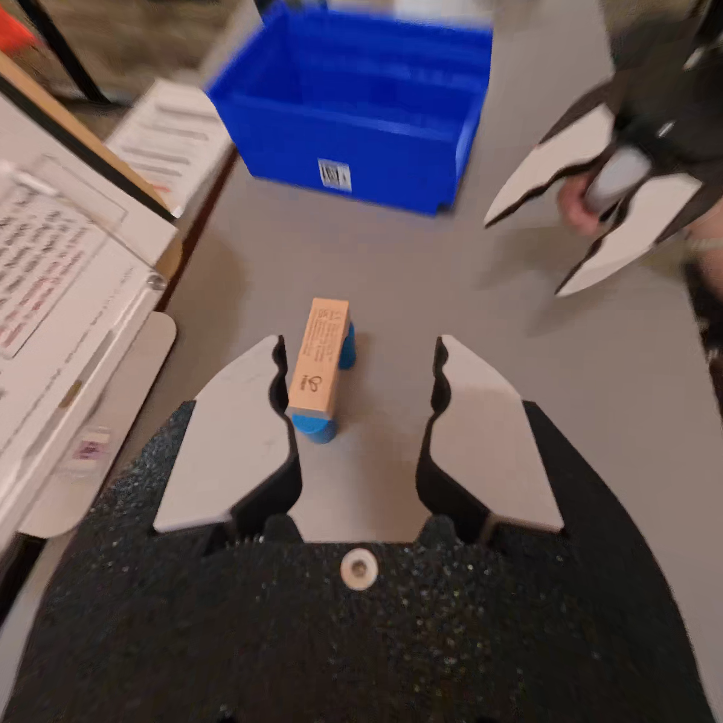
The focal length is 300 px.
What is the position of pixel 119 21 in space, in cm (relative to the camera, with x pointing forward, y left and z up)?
(205.6, 163.7, 230.3)

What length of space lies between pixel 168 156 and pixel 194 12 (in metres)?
2.793

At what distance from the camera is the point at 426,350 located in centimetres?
32.1

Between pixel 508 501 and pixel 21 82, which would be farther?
pixel 21 82

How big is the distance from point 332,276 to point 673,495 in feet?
1.263

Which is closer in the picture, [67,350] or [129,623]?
[129,623]

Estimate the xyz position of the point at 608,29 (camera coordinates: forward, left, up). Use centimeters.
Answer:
(182.0, -148.3, 199.4)

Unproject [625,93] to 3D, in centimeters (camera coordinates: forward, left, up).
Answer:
(19.3, -16.9, 17.1)

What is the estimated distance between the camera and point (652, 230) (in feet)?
0.621

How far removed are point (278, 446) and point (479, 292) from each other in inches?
12.90

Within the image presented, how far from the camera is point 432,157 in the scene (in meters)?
0.313

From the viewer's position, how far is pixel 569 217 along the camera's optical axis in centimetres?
26.1

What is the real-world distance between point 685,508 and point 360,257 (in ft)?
1.277

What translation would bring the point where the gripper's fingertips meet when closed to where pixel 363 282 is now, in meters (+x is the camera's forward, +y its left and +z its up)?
(0.213, -0.003, 0.082)

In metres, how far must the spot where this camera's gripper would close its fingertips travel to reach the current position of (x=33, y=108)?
0.260

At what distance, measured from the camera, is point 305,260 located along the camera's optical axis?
370mm

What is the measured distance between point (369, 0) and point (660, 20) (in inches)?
37.62

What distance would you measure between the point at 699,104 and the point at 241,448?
30.7 cm

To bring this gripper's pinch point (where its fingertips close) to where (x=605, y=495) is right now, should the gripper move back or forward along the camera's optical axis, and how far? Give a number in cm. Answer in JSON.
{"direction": "back", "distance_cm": 7.9}

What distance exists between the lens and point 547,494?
6.4cm

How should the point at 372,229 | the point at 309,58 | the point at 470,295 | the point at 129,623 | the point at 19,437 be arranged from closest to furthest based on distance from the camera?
1. the point at 129,623
2. the point at 19,437
3. the point at 470,295
4. the point at 372,229
5. the point at 309,58

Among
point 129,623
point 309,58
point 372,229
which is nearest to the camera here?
point 129,623

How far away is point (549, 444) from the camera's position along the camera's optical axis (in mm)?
75

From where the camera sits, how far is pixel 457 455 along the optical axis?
0.239ft

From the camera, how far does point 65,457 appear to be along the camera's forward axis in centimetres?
28.1

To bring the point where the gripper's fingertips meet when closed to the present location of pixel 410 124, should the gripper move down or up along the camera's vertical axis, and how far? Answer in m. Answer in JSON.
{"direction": "up", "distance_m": 0.346}

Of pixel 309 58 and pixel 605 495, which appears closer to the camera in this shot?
pixel 605 495
